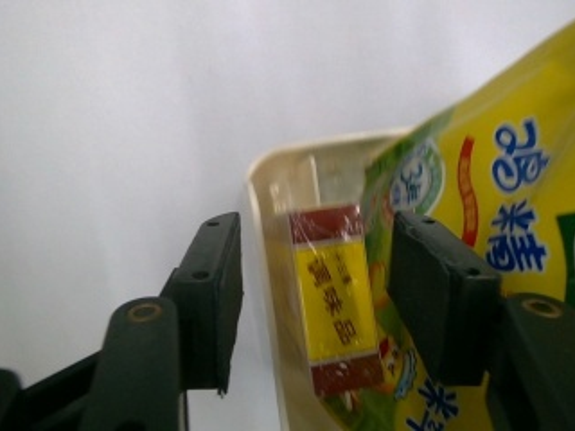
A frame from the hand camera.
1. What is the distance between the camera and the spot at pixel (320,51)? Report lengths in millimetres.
260 millimetres
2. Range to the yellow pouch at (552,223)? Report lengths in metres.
0.104 metres
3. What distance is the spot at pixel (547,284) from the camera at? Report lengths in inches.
4.2 inches
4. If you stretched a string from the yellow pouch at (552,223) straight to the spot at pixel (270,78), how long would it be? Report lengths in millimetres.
192 millimetres
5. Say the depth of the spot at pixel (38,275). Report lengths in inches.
8.7 inches
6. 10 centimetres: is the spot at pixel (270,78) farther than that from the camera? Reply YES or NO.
YES
